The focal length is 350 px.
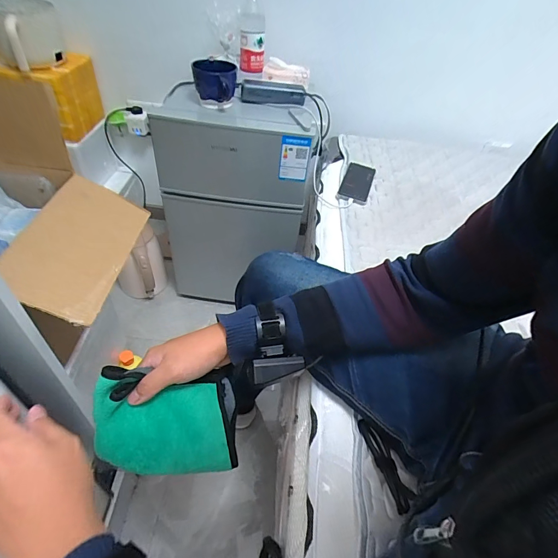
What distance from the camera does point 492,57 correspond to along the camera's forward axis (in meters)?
1.049

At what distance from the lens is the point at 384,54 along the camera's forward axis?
101.5 centimetres

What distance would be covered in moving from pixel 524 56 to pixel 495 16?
16.2 centimetres

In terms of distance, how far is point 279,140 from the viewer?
861 millimetres

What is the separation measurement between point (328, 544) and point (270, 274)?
1.164 feet

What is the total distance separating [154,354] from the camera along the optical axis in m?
0.425

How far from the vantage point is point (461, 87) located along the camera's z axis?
3.556 ft

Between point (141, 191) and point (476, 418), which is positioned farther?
point (141, 191)

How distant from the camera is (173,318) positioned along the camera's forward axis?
121.6 cm

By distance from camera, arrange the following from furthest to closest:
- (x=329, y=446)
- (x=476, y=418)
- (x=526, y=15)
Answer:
1. (x=526, y=15)
2. (x=329, y=446)
3. (x=476, y=418)

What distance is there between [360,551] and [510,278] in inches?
13.52

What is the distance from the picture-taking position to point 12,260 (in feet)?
1.399

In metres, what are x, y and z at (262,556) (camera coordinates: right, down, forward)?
(-0.020, 0.341, 0.437)

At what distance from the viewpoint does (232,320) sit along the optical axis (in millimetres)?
436

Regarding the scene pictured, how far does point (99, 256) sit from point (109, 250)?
0.019 metres

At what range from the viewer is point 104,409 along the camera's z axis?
1.335 ft

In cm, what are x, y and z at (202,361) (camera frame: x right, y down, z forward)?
(-8.9, 9.7, 41.4)

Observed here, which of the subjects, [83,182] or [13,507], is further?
[83,182]

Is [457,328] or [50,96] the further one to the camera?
[50,96]

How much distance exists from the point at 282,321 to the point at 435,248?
20.5 centimetres

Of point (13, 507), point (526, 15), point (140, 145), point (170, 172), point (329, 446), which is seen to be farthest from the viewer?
point (140, 145)

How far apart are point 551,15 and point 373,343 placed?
122.2 cm

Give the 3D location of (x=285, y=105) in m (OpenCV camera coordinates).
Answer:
(0.016, -0.453, 0.925)
